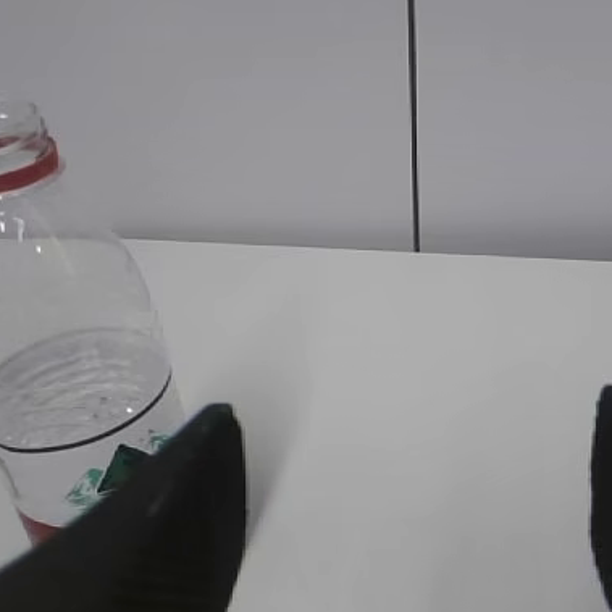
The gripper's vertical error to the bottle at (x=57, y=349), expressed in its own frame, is 4.6 cm down.
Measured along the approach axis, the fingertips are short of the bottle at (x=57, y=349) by 11.6 cm.
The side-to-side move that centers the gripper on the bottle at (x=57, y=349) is 10.8 cm left.
